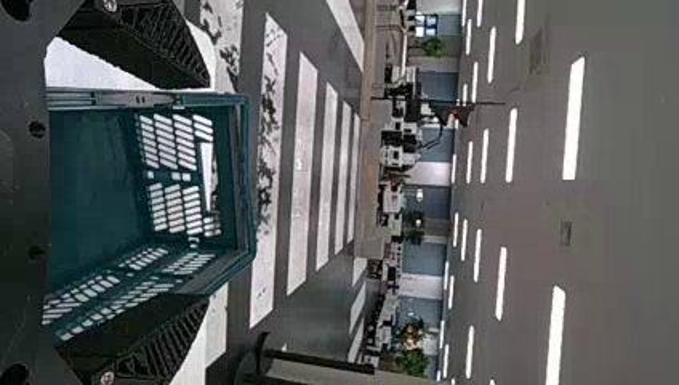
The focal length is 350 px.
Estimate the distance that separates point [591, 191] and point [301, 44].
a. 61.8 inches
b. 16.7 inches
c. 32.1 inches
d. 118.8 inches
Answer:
d
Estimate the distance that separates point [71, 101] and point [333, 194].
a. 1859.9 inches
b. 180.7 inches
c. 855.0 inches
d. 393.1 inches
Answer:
b
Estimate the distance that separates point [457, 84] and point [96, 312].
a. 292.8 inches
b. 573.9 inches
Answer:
b
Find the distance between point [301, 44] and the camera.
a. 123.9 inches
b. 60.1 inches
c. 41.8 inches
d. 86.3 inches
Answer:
a
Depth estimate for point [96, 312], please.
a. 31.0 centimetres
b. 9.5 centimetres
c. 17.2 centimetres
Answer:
a
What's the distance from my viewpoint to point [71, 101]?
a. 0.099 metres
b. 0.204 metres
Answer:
b
